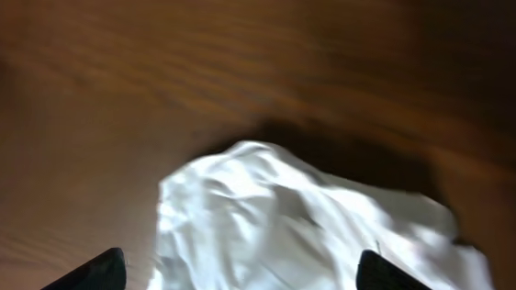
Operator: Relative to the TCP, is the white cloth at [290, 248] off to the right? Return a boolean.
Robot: true
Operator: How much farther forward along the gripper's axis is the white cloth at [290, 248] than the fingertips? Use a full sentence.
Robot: The remaining forward travel before the fingers are even with the white cloth at [290, 248] is 117 mm.
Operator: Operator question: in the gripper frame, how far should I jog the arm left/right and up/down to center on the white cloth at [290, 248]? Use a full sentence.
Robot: To line the gripper up with the white cloth at [290, 248] in its own frame, it should move 38 mm right and 89 mm down.
